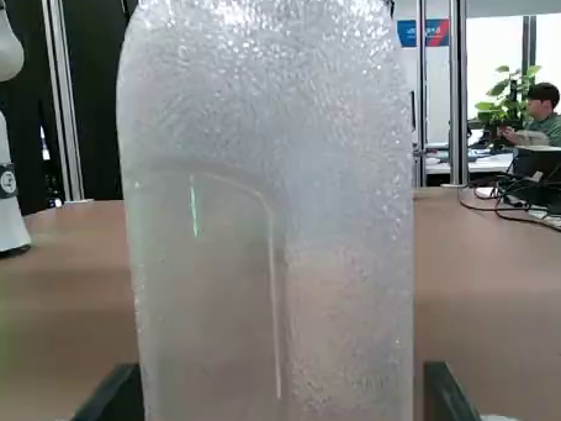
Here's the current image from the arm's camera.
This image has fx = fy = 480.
The estimated depth of the spot at pixel [68, 383] from the camera is 379 mm.
The estimated depth of the bottle at pixel [269, 211] from the camera is 119 mm.
The estimated depth of the spot at pixel [188, 241] from the camera is 120 mm.
The estimated depth of the spot at pixel [385, 94] from the camera is 124 mm.
The estimated depth of the spot at pixel [358, 245] from the camera is 126 mm.
The estimated depth of the spot at pixel [295, 142] from the camera is 117 mm.
Straight-line distance, the spot at pixel [188, 241] to the bottle at pixel [269, 211]: 21 mm.
From where the picture was taken, the spot at pixel [312, 83] is about 116 mm away.
